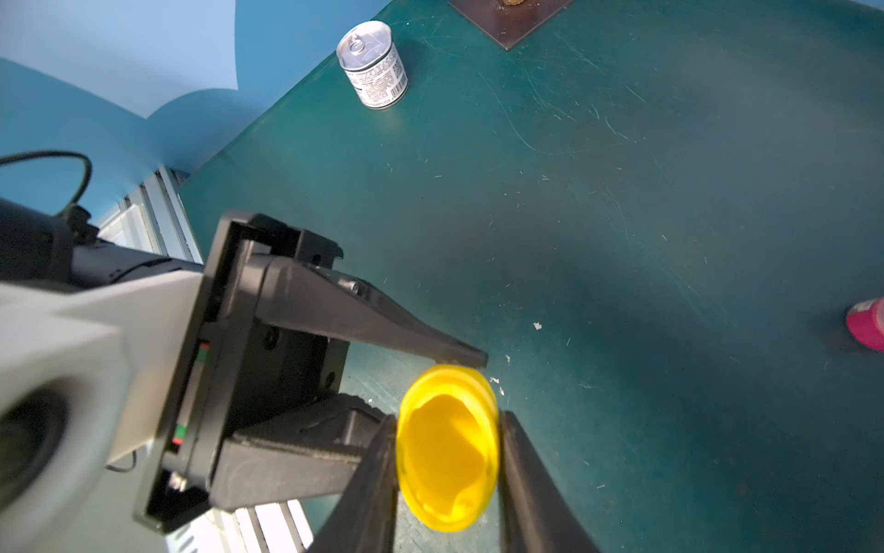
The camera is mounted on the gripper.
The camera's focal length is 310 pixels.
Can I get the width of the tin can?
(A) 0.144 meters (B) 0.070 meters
(B)
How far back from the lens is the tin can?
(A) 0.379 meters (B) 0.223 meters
(A)
